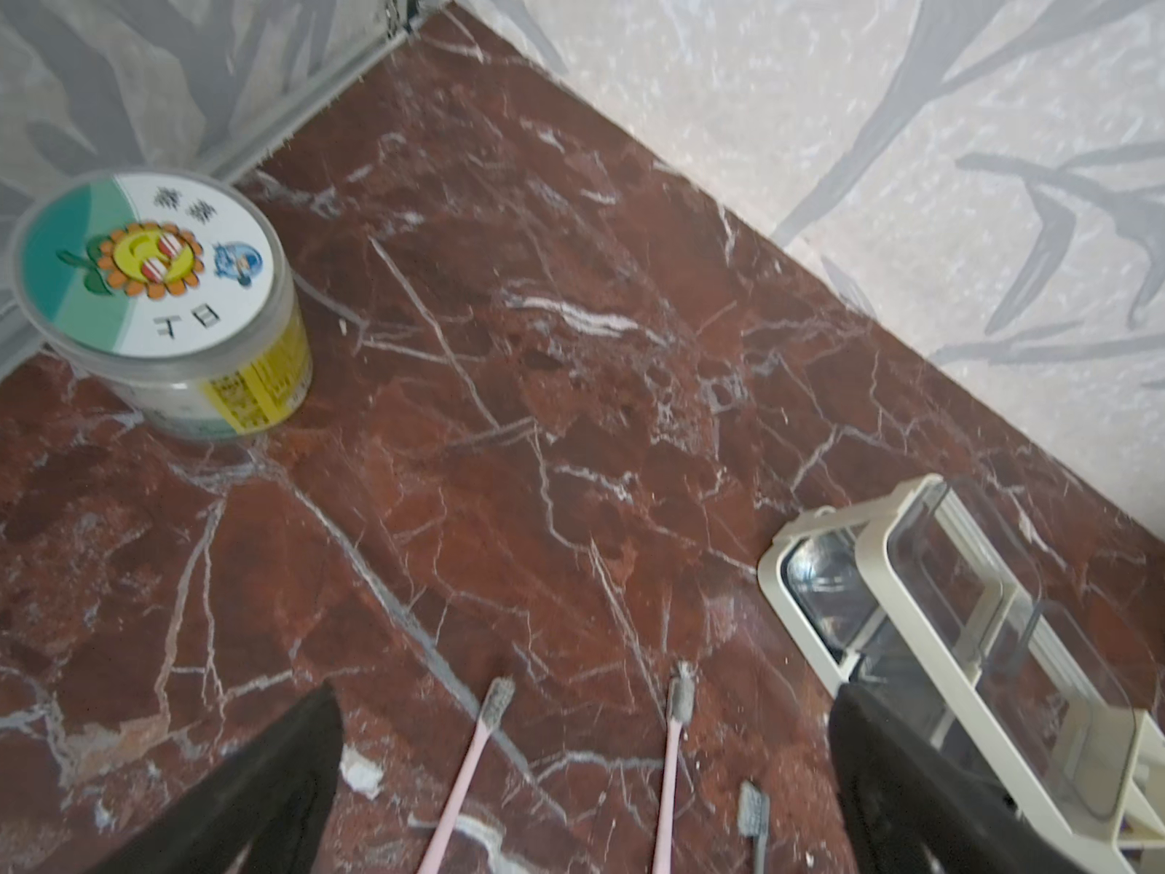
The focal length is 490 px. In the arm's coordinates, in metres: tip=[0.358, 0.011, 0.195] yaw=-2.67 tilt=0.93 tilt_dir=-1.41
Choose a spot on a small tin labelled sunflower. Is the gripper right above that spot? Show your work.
Small tin labelled sunflower: pixel (151, 271)
Where the gripper would land: (450, 678)
Error right in the picture ≈ -0.134 m
Error up in the picture ≈ 0.133 m
Picture right, in the arm's axes = (cos(yaw), sin(yaw)) = (cos(-2.67), sin(-2.67)) = (-0.891, -0.454)
Picture up, in the arm's axes = (-sin(yaw), cos(yaw)) = (0.454, -0.891)
Move = error right × picture right + error up × picture up = -0.134 × (-0.891, -0.454) + 0.133 × (0.454, -0.891) = (0.180, -0.058) m
Goal = tip + move = (0.358, 0.011) + (0.180, -0.058) = (0.538, -0.047) m
Length of the move = √(0.180² + (-0.058)²) = 0.189 m
Lined up (within 0.02 m)? 0.189 ≥ 0.02, so no
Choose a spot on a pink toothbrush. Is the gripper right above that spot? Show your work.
Pink toothbrush: pixel (501, 690)
Where the gripper would land: (450, 678)
Error right in the picture ≈ 0.025 m
Error up in the picture ≈ -0.005 m
Picture right, in the arm's axes = (cos(yaw), sin(yaw)) = (cos(-2.67), sin(-2.67)) = (-0.891, -0.454)
Picture up, in the arm's axes = (-sin(yaw), cos(yaw)) = (0.454, -0.891)
Move = error right × picture right + error up × picture up = 0.025 × (-0.891, -0.454) + (-0.005) × (0.454, -0.891) = (-0.025, -0.007) m
Goal = tip + move = (0.358, 0.011) + (-0.025, -0.007) = (0.333, 0.004) m
Length of the move = √((-0.025)² + (-0.007)²) = 0.026 m
Lined up (within 0.02 m)? 0.026 ≥ 0.02, so no
